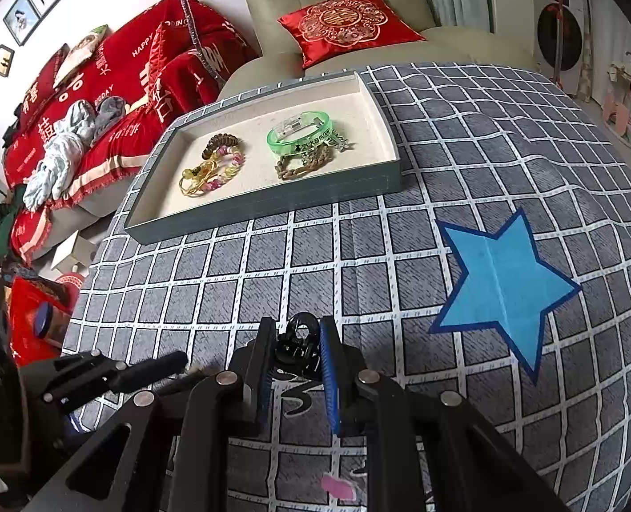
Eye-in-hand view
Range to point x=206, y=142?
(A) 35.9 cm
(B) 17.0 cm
A
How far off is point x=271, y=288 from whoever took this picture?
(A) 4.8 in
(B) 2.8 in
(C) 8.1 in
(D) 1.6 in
C
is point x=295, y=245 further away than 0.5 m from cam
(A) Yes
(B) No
B
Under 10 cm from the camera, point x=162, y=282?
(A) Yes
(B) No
B
